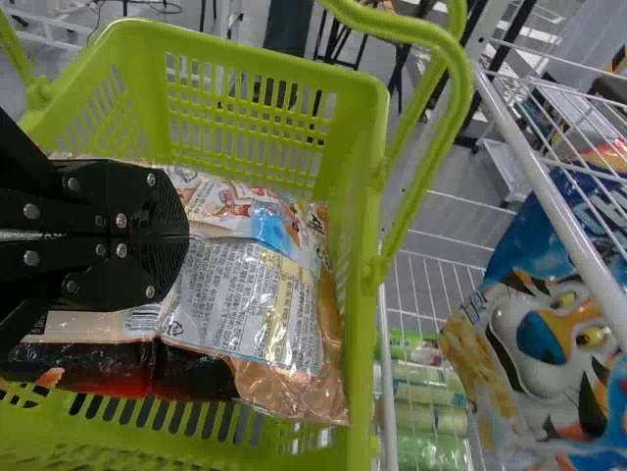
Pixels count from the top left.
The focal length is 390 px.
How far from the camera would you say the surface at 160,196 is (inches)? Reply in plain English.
The distance between the camera and the surface at 160,196 comes out to 6.0 in.

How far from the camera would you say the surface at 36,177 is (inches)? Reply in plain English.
The distance between the camera and the surface at 36,177 comes out to 4.1 in.

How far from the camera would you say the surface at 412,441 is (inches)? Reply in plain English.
The distance between the camera and the surface at 412,441 comes out to 23.8 in.

